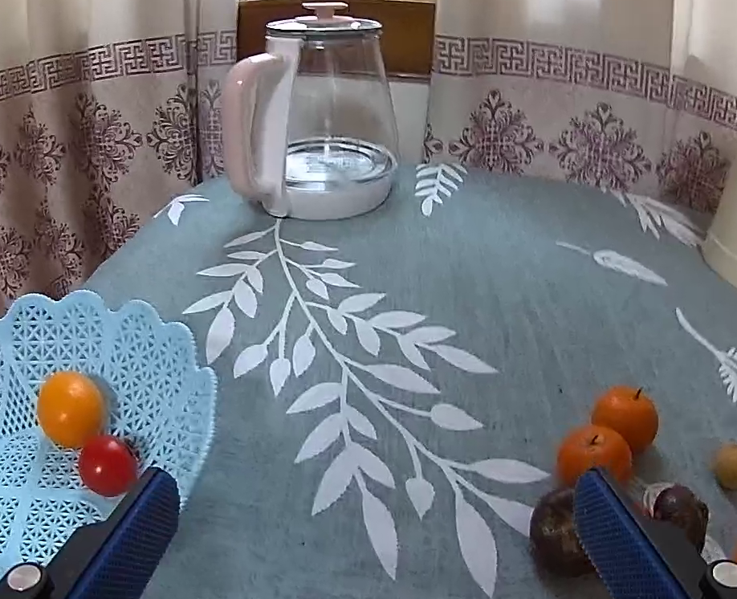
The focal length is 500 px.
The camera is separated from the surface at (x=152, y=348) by 25 centimetres.
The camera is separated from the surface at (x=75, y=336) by 25 centimetres.
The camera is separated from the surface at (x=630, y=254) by 44 centimetres.
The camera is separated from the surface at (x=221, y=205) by 49 centimetres.
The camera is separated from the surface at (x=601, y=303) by 37 centimetres.
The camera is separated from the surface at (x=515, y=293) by 37 centimetres.
